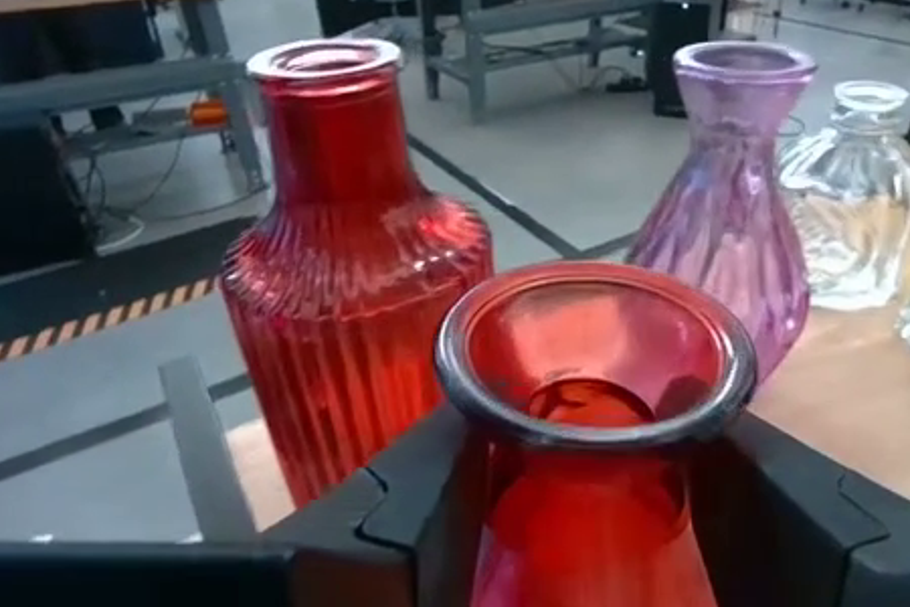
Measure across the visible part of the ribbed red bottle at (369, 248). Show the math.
Real size ≈ 5.8 cm
Endpoints: (224, 298), (477, 212)
Size in pixels = √((477 - 224)² + (298 - 212)²) = 267 px
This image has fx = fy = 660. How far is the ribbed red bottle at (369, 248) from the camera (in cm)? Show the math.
Distance from the camera = focal length · real size / size in pixels = 660 · 5.8 / 267 = 14.3 cm
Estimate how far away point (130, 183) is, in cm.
271.1
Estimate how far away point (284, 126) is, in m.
0.126
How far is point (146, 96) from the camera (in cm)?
234.2
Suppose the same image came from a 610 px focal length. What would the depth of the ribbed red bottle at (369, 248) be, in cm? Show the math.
Distance from the camera = focal length · real size / size in pixels = 610 · 5.8 / 267 = 13.3 cm
